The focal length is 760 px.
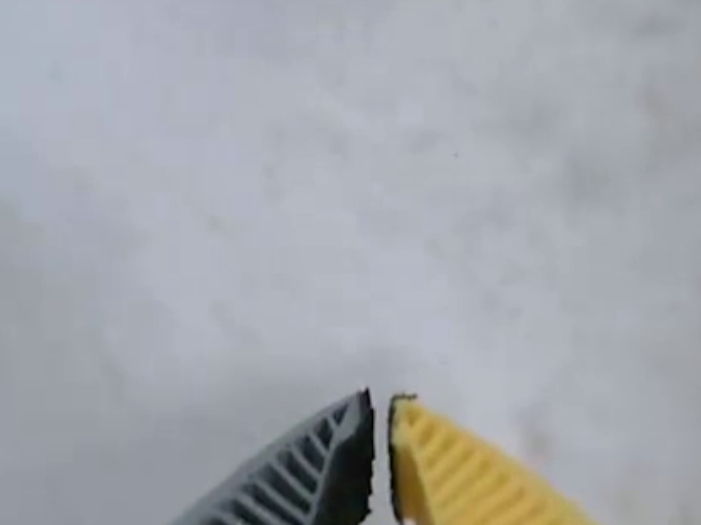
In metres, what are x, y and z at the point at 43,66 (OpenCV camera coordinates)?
(-0.078, -0.050, 0.207)

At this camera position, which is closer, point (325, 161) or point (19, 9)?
point (325, 161)

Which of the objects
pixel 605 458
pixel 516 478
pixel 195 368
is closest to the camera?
pixel 516 478

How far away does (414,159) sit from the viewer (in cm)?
17.5

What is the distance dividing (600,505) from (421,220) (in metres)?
0.071

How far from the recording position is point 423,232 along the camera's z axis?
170 millimetres

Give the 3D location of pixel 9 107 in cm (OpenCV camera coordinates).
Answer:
(-8.6, -4.0, 20.6)

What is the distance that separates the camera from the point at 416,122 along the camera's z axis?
6.99 inches

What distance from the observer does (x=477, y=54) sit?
7.03 inches

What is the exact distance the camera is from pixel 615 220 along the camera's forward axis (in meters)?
0.160

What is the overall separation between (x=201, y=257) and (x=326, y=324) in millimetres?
35

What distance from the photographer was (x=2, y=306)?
0.625 feet

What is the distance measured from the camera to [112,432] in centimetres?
17.5

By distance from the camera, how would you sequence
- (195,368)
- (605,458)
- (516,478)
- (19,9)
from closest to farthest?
(516,478)
(605,458)
(195,368)
(19,9)

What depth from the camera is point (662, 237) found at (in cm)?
15.7

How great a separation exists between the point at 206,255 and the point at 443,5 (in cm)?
8.2

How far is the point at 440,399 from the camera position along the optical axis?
159 millimetres

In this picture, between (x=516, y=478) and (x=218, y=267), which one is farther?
(x=218, y=267)

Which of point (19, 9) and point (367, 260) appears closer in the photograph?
point (367, 260)

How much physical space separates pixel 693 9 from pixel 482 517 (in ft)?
0.429

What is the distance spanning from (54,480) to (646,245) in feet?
0.457

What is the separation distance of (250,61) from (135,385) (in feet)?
0.270

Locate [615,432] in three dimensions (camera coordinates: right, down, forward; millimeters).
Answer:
(54, 35, 149)
